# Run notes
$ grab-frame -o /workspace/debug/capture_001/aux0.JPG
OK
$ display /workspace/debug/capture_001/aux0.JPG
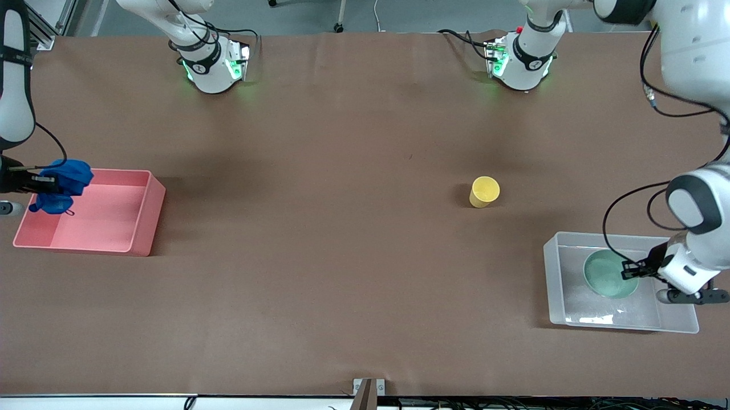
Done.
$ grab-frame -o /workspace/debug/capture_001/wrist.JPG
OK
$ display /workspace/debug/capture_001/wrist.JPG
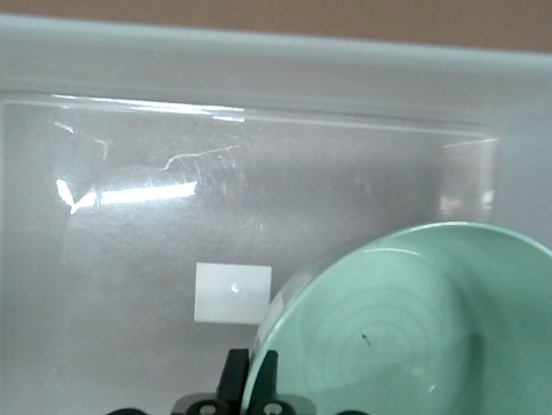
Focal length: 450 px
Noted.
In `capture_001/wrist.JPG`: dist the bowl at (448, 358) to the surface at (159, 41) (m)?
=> 0.169 metres
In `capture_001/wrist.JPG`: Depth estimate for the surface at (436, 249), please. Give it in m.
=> 0.170 metres
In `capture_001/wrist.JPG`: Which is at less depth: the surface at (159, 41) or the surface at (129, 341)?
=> The surface at (159, 41)
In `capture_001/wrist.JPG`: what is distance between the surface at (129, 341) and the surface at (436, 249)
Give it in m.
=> 0.188 metres
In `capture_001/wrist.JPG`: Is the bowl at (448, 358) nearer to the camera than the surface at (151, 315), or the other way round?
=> The bowl at (448, 358)
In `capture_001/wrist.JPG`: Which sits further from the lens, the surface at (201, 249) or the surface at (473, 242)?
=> The surface at (201, 249)
